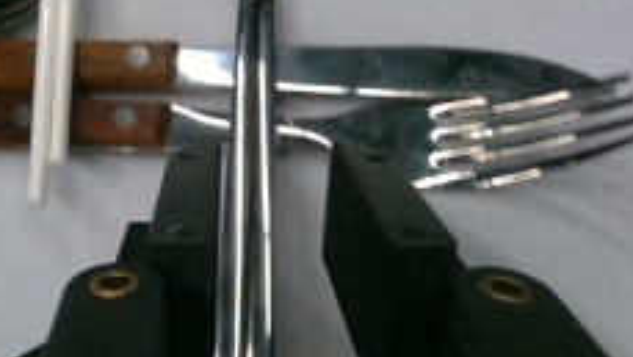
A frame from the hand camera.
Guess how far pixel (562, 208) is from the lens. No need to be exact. 15 centimetres.
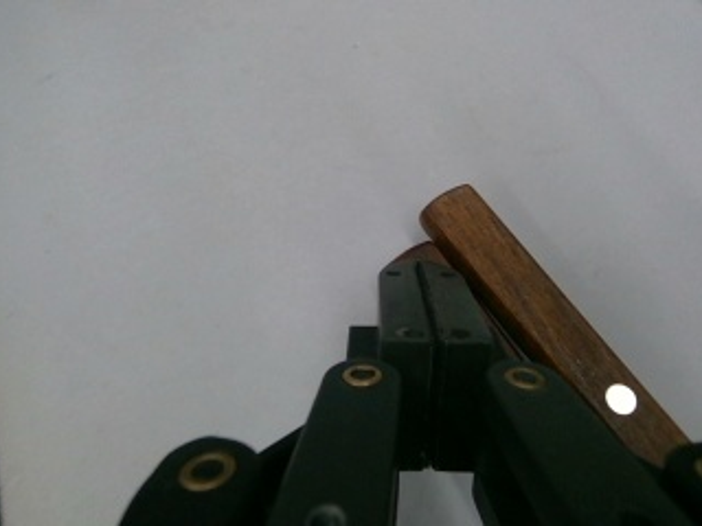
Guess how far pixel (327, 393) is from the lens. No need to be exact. 6 centimetres.
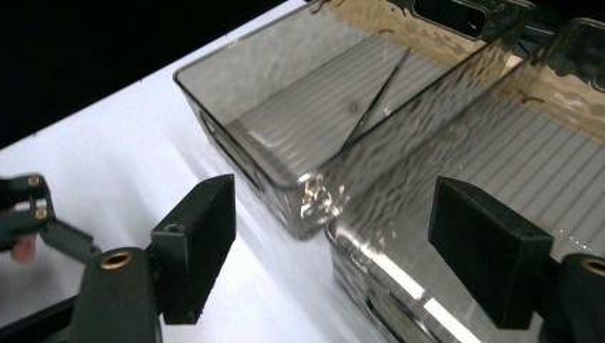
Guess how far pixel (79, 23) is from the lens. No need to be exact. 43 centimetres.
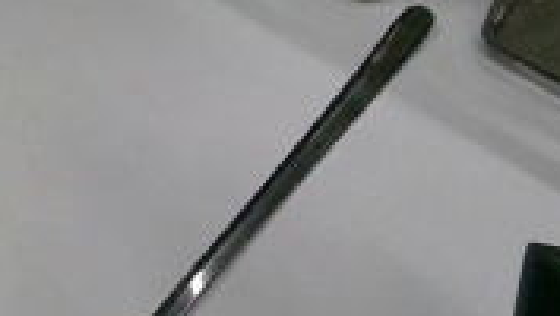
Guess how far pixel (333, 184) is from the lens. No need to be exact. 18 centimetres.
